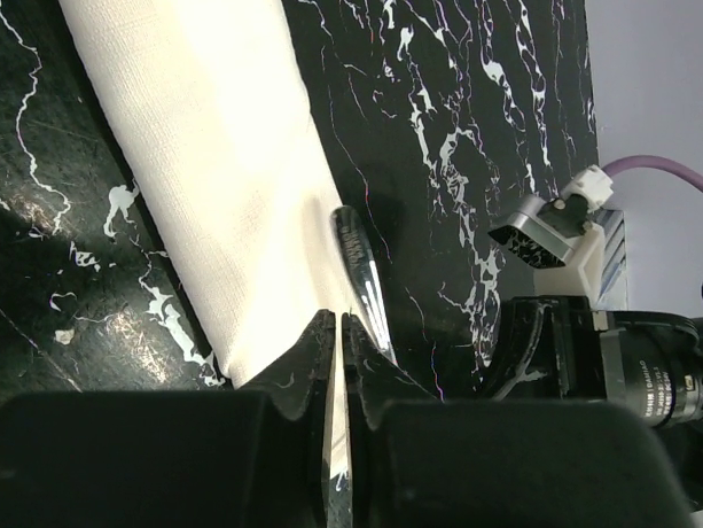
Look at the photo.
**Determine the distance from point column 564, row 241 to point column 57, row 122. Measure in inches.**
Roughly 9.4 in in a straight line.

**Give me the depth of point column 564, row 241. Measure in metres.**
0.243 m, roughly.

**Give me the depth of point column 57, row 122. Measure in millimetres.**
It's roughly 155 mm from the lens.

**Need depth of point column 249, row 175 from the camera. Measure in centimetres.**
Approximately 18.1 cm.

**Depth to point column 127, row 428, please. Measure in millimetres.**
Roughly 33 mm from the viewpoint.

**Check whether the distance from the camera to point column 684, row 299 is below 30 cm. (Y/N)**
N.

